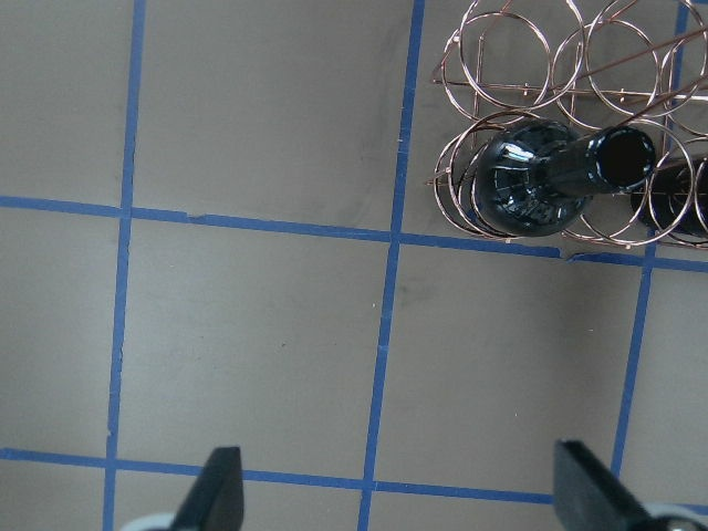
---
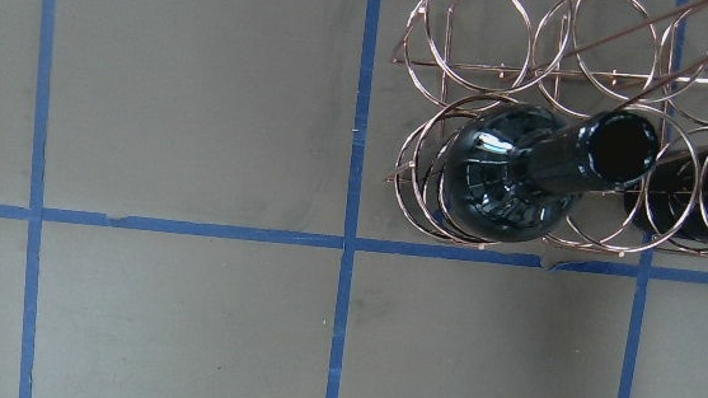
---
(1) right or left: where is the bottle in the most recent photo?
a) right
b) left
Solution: a)
